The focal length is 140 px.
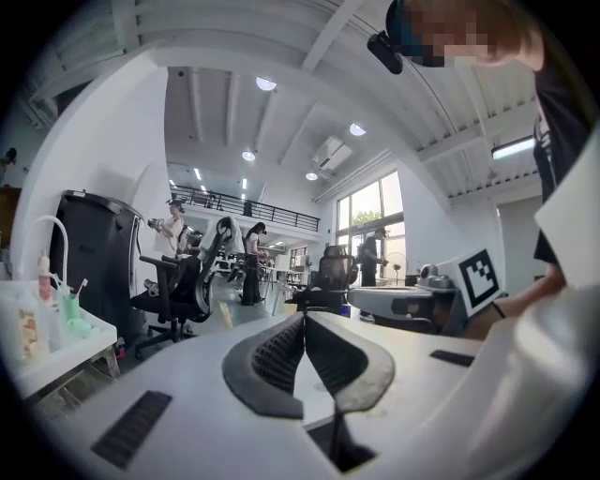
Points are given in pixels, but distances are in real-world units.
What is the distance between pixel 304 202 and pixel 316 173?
5.303 ft

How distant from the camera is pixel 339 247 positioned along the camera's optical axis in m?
1.73

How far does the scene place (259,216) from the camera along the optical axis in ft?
19.95

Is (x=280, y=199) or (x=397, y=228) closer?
(x=397, y=228)

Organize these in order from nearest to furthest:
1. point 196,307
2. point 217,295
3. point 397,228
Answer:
point 196,307 < point 217,295 < point 397,228

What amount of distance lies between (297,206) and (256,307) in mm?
5356

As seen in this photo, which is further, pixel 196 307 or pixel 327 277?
pixel 327 277

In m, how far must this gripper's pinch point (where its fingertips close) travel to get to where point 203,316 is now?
1.18

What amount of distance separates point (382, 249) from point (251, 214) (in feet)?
17.50

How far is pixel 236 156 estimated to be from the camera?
557.5cm

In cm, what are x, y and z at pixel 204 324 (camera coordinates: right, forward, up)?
(-115.1, 133.9, -101.7)

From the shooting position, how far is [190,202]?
5049 millimetres

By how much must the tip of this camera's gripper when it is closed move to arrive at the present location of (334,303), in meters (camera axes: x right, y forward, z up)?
(0.314, 1.193, -0.574)

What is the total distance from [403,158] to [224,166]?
21.873ft

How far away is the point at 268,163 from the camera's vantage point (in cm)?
617.2

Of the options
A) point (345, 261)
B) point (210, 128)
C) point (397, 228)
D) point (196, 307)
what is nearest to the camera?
point (196, 307)

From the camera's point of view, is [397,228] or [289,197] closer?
[397,228]

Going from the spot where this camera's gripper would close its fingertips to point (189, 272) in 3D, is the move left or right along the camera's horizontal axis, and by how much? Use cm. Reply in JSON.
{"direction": "left", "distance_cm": 82.7}

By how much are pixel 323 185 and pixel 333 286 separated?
20.839ft

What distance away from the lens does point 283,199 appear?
660.6 centimetres

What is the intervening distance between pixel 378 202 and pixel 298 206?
368.3 centimetres

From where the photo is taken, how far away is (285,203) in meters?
6.63

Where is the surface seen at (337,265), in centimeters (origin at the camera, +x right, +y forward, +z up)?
(42.7, 165.3, -31.4)

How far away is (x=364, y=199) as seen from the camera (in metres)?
5.23

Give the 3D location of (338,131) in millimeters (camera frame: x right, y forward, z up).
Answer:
(1362, 4317, 3942)

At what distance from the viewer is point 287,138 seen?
4970 millimetres

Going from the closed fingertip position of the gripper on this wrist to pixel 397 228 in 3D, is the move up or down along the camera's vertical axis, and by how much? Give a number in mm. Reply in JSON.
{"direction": "up", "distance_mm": 404}
